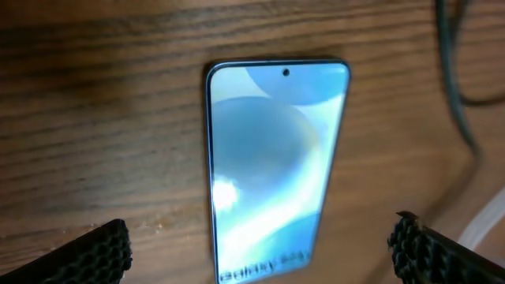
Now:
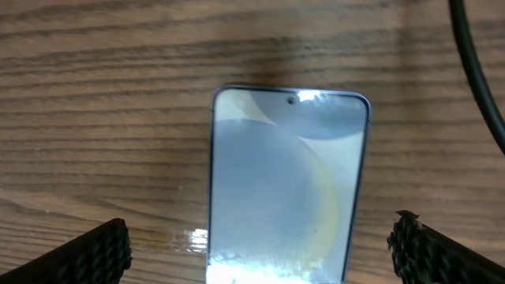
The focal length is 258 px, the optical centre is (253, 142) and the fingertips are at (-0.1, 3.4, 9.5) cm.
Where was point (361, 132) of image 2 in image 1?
[342, 93]
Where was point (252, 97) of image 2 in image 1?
[248, 72]
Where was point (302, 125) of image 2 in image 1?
[295, 93]
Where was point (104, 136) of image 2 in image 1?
[67, 138]
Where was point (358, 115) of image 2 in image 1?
[341, 79]
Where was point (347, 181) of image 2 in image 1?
[328, 138]
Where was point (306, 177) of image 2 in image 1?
[297, 141]
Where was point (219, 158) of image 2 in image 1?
[217, 139]
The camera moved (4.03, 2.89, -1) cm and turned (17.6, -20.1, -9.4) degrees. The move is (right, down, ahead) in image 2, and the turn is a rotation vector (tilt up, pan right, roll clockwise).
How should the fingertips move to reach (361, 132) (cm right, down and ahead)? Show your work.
Same point in image 1: (342, 93)
Lens distortion: small
With the camera's turn undone = (342, 93) rotated by (-17.6, 20.1, 9.4) degrees = (464, 199)
Parallax in x = 464 - 361 = 103 px
Pixels from centre = 464 - 253 = 211 px
Depth = (focal length * move right - pixels from centre * move ahead) / parallax = (258 * 4.03 - 211 * (-1)) / 103 = (1039.74 - (-211)) / 103 = 1250.74 / 103 = 12.1 cm
Right of the camera = (x - centre x) * depth / focal length = (361 - 253) * 12.1 / 258 = 5.1 cm
Down from the camera = (y - centre y) * depth / focal length = (132 - 142) * 12.1 / 258 = -0.5 cm
From the fingertips = (right, down, depth) - fingertips = (5.1, -0.5, 12.1) - (-0.1, 3.4, 9.5) = (5.2, -3.9, 2.6) cm
Would the fingertips close on that exact spot? no
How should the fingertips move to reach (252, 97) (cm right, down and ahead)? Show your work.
Same point in image 1: (248, 72)
Lens distortion: small
With the camera's turn undone = (248, 72) rotated by (-17.6, 20.1, 9.4) degrees = (346, 159)
Parallax in x = 346 - 252 = 94 px
Pixels from centre = 346 - 253 = 93 px
Depth = (focal length * move right - pixels from centre * move ahead) / parallax = (258 * 4.03 - 93 * (-1)) / 94 = (1039.74 - (-93)) / 94 = 1132.74 / 94 = 12.1 cm
Right of the camera = (x - centre x) * depth / focal length = (252 - 253) * 12.1 / 258 = 0.0 cm
Down from the camera = (y - centre y) * depth / focal length = (97 - 142) * 12.1 / 258 = -2.1 cm
From the fingertips = (right, down, depth) - fingertips = (0.0, -2.1, 12.1) - (-0.1, 3.4, 9.5) = (0.1, -5.5, 2.6) cm
Would the fingertips close on that exact spot? no
